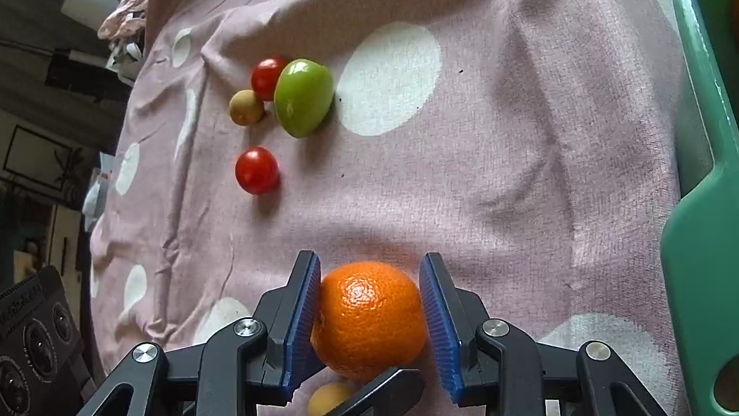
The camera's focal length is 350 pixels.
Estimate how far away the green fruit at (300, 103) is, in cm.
20.1
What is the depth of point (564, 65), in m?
0.114
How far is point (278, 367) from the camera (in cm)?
7.2
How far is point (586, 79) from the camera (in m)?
0.107
